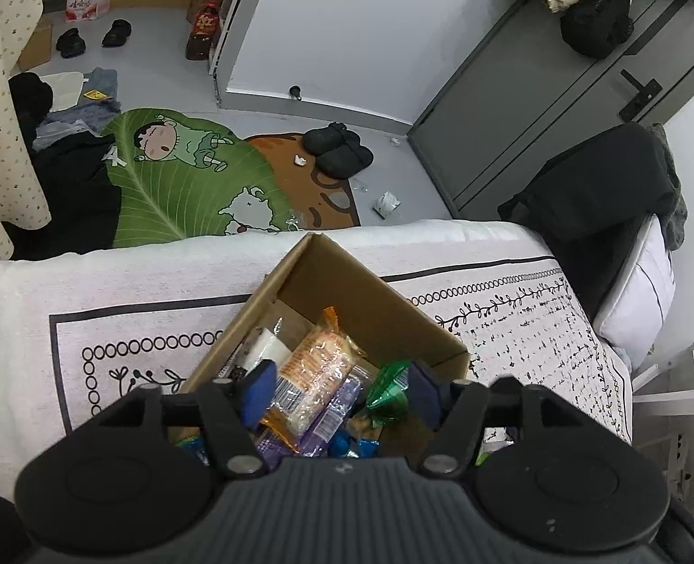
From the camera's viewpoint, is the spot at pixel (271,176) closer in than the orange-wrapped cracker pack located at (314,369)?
no
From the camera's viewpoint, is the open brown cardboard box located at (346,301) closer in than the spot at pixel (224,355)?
no
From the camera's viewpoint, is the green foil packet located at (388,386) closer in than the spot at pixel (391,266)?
yes
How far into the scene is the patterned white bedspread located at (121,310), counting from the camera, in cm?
21.8 cm
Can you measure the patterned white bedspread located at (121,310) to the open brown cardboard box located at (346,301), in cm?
18.0 cm
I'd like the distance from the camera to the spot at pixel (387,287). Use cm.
23.4 cm
